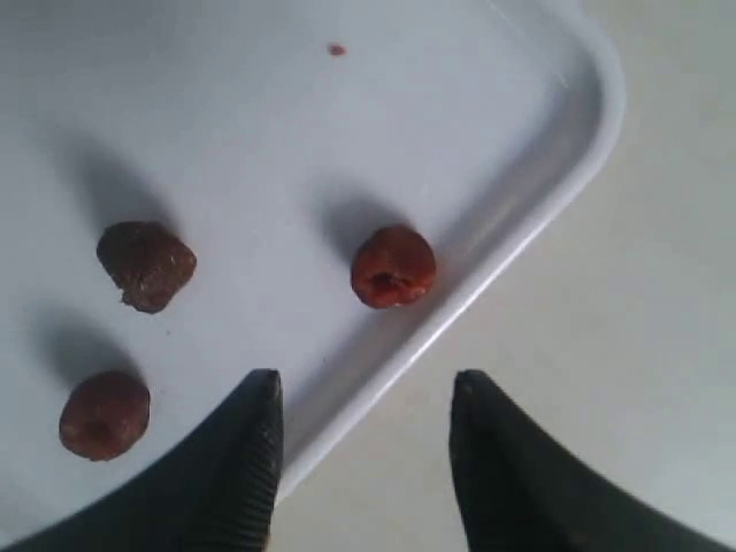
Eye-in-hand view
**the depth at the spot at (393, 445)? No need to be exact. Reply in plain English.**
Depth: 193 mm.

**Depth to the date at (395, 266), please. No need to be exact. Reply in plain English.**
Maybe 166 mm.

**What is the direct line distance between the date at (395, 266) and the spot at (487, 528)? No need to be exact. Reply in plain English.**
84 mm

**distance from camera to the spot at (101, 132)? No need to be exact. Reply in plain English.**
Approximately 183 mm.

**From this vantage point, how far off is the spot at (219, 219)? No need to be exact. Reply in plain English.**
That's 185 mm.

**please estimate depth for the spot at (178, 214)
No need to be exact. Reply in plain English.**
Its depth is about 186 mm.

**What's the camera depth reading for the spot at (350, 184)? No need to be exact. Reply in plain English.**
That's 180 mm.

